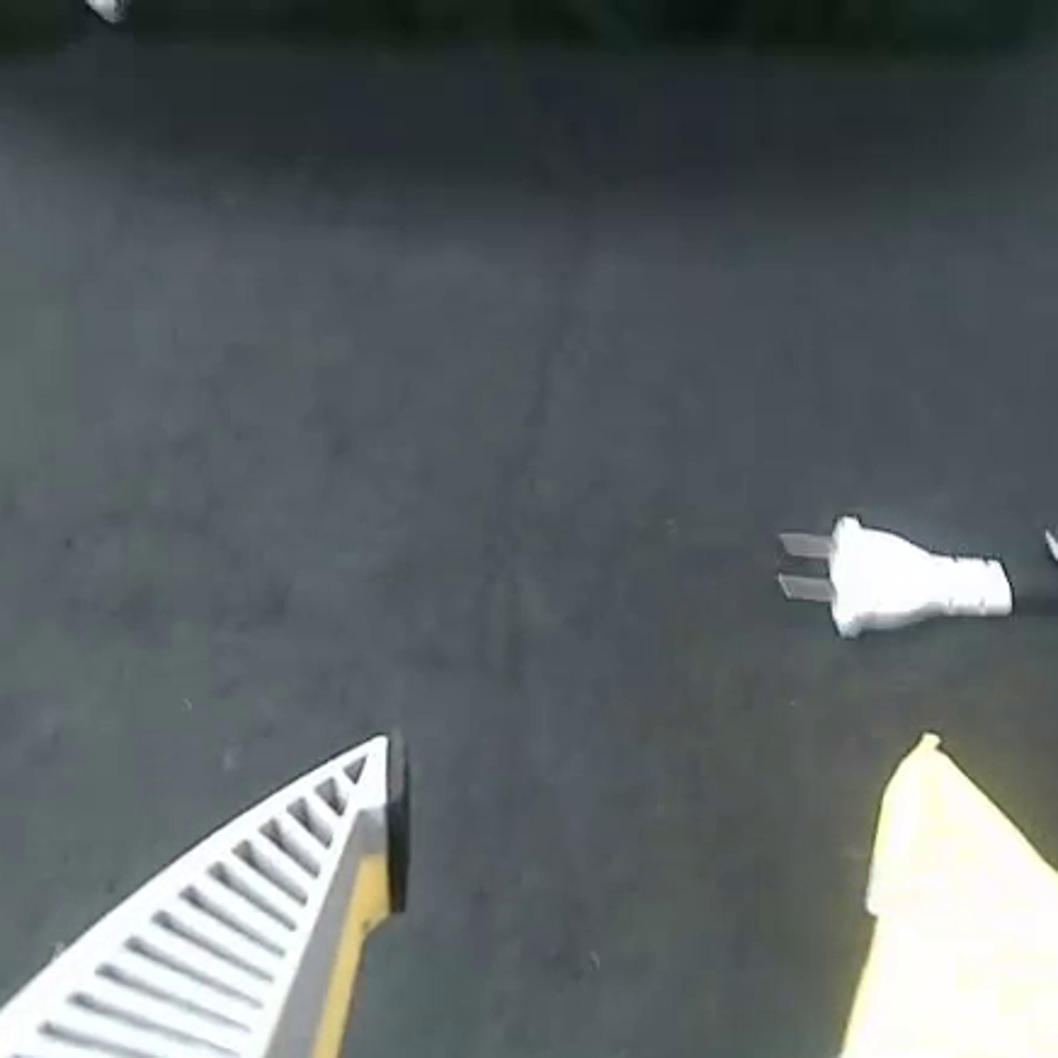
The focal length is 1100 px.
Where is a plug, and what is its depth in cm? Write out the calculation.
Pixel: (884, 583)
Edges: (782, 587), (982, 558)
Apparent size = sqrt((982 - 782)**2 + (587 - 558)**2) = 202 px
Physical size ~ 4.4 cm
Depth = focal length * physical size / apparent size = 1100 * 4.4 / 202 = 24.0 cm
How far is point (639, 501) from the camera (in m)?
0.268
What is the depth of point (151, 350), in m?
0.307
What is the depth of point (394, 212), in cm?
32.5
